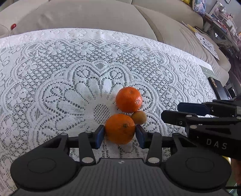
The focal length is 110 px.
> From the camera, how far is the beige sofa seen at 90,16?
Roughly 35.7 cm from the viewpoint.
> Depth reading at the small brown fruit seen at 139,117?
Around 17.8 cm.
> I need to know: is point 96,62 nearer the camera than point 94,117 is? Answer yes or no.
no
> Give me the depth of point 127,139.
It's roughly 13.9 cm from the lens.
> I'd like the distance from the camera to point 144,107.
That's 21.2 cm.
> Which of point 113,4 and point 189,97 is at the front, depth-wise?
Looks like point 189,97.
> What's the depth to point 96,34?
Maybe 29.2 cm.
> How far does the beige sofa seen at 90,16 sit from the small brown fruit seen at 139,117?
They're about 44.3 cm apart.
